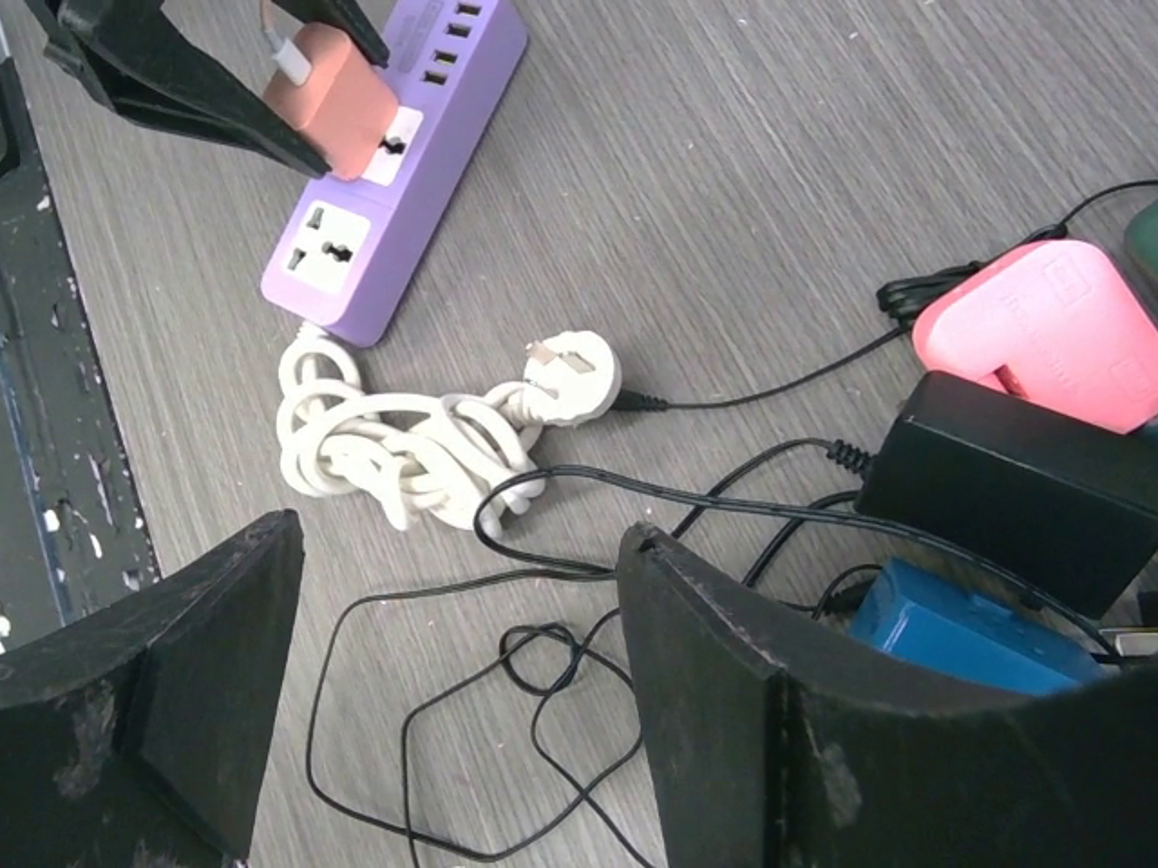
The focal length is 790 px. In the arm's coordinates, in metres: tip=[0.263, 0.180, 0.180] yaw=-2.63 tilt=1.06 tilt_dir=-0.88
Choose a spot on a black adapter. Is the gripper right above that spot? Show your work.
Black adapter: at (1043, 489)
Spot straight below the gripper: (596, 554)
Offset right in the picture ≈ 0.131 m
Offset up in the picture ≈ 0.016 m
Picture right, in the arm's axes = (cos(yaw), sin(yaw)) = (cos(-2.63), sin(-2.63)) = (-0.872, -0.490)
Picture up, in the arm's axes = (-sin(yaw), cos(yaw)) = (0.490, -0.872)
Move = offset right × picture right + offset up × picture up = 0.131 × (-0.872, -0.490) + 0.016 × (0.490, -0.872) = (-0.106, -0.078) m
New position = tip + move = (0.263, 0.180) + (-0.106, -0.078) = (0.157, 0.102) m
Distance to move = √((-0.106)² + (-0.078)²) = 0.132 m
Lined up (within 0.02 m)? 0.132 ≥ 0.02, so no
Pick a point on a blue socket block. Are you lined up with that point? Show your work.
Blue socket block: at (930, 622)
Spot straight below the gripper: (596, 554)
Offset right in the picture ≈ 0.101 m
Offset up in the picture ≈ -0.020 m
Picture right, in the arm's axes = (cos(yaw), sin(yaw)) = (cos(-2.63), sin(-2.63)) = (-0.872, -0.490)
Picture up, in the arm's axes = (-sin(yaw), cos(yaw)) = (0.490, -0.872)
Move = offset right × picture right + offset up × picture up = 0.101 × (-0.872, -0.490) + (-0.020) × (0.490, -0.872) = (-0.098, -0.032) m
New position = tip + move = (0.263, 0.180) + (-0.098, -0.032) = (0.165, 0.148) m
Distance to move = √((-0.098)² + (-0.032)²) = 0.103 m
Lined up (within 0.02 m)? 0.103 ≥ 0.02, so no
